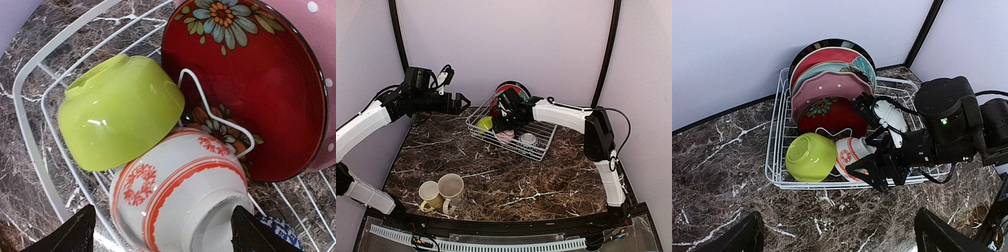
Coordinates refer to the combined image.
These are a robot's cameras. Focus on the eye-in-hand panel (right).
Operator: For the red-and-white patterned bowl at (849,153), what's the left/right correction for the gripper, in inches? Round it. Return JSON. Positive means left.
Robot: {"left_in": -1}
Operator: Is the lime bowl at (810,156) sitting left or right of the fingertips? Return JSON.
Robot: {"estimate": "left"}
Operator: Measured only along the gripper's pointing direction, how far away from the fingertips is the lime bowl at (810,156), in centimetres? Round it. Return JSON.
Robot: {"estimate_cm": 21}
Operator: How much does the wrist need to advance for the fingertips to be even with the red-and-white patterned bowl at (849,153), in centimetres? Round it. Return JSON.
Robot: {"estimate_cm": 23}
